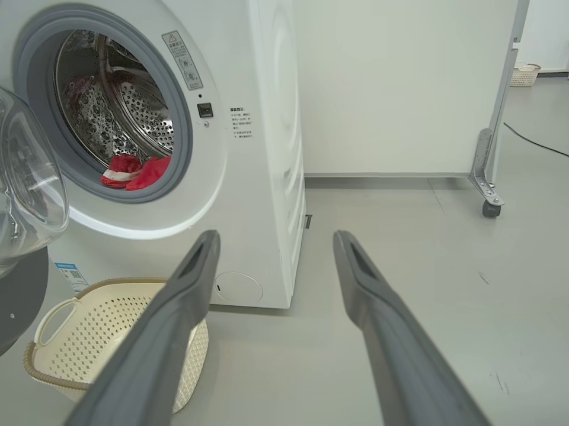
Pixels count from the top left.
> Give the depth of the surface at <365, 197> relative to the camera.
106.7 cm
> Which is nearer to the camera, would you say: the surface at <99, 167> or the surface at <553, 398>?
The surface at <553, 398>
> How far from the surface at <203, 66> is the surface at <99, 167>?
34.4 cm
